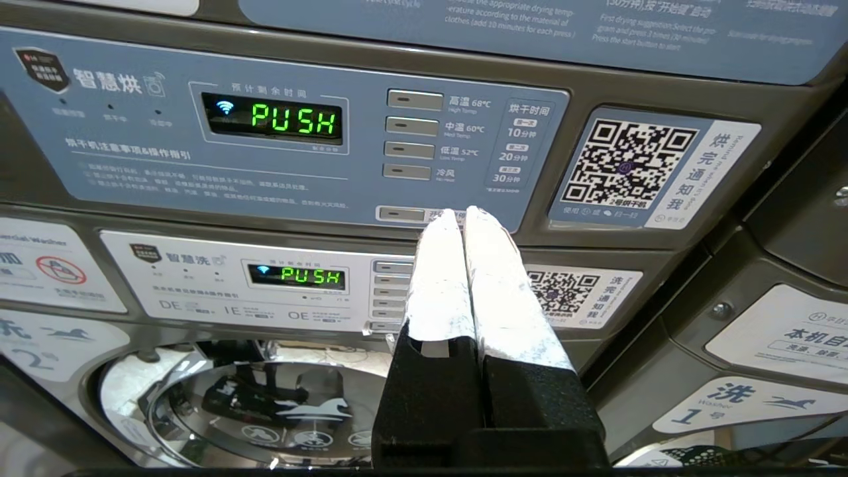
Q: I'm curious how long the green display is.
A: That's around 68 millimeters.
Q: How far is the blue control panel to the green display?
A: It's about 98 millimeters.
